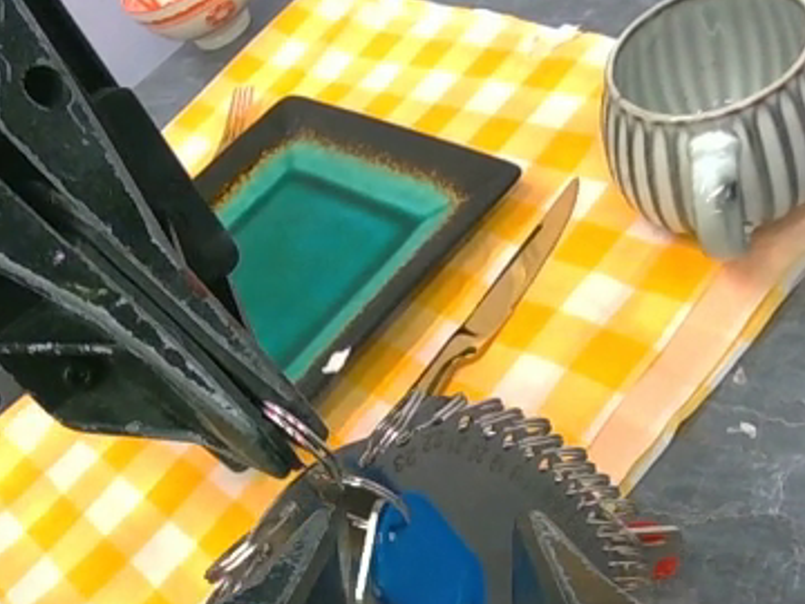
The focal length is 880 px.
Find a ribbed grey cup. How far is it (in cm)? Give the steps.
Position in the image: (723, 74)
Endpoints: (646, 12), (802, 202)
Apparent size = sqrt((802 - 646)^2 + (202 - 12)^2) = 246 px
Actual size: about 10.9 cm
Distance = focal length * actual size / apparent size = 880 * 10.9 / 246 = 39.0 cm
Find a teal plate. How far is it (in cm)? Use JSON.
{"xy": [341, 206], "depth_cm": 49.4}
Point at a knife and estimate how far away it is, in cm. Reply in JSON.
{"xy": [479, 329], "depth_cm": 41.0}
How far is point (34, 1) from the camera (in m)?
0.19
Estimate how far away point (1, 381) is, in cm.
19.8
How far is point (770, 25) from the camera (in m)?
0.36
